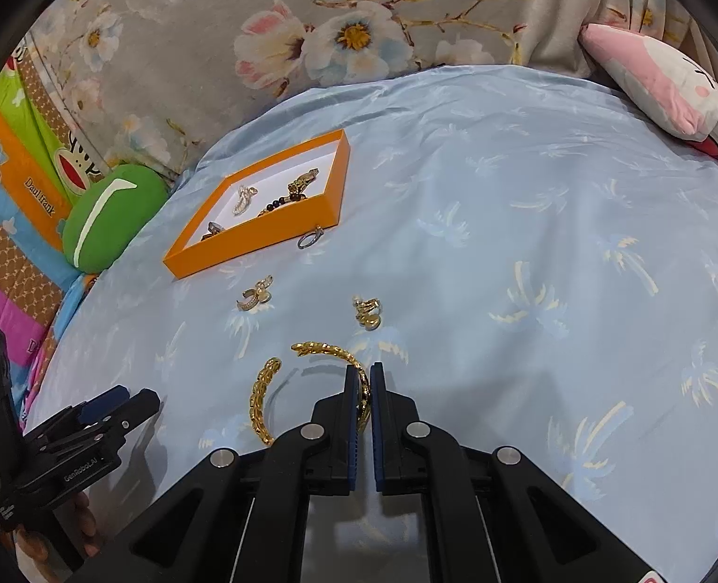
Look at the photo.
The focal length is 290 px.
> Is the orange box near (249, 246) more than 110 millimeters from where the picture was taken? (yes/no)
Yes.
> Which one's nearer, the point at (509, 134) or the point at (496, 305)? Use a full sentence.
Depth-wise, of the point at (509, 134) and the point at (496, 305), the nearer is the point at (496, 305).
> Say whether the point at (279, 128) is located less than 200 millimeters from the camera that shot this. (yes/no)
No.
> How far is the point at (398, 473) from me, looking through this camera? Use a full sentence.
From the viewpoint of this photo, the point at (398, 473) is 64 millimeters away.
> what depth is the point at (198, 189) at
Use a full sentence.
Relative to the camera, the point at (198, 189) sits at a depth of 547 millimeters.
